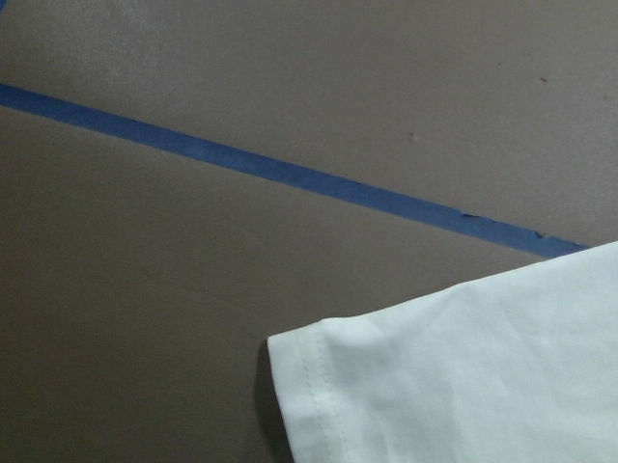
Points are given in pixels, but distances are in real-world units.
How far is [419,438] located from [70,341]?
133 millimetres

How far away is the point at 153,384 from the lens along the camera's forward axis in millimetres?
165

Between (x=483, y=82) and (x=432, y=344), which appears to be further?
(x=483, y=82)

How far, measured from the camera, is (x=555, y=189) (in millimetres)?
192

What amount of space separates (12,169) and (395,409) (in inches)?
7.19

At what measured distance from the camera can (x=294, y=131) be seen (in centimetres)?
19.7

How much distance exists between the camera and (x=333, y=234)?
18.3cm

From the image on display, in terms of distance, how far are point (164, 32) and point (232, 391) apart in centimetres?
16.5

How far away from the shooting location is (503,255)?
182mm

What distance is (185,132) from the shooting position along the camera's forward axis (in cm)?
19.6

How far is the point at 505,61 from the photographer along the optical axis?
211mm

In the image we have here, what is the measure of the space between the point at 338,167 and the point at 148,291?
0.093 m

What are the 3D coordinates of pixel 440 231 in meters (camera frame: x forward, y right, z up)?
(0.185, 0.054, 0.001)

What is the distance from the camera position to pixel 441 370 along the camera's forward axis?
16.7 centimetres

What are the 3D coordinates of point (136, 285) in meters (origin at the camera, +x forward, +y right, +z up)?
(0.175, -0.067, -0.020)

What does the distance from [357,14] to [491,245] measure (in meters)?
0.127

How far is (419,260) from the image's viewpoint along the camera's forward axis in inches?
7.12

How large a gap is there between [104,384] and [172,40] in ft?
0.502

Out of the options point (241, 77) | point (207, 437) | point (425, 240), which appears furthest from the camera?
point (241, 77)

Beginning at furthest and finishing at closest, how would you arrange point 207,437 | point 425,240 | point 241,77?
point 241,77 → point 425,240 → point 207,437

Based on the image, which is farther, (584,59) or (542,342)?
(584,59)

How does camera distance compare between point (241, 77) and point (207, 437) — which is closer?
point (207, 437)

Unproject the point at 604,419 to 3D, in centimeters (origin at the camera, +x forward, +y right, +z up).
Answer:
(16.3, 10.8, -6.8)
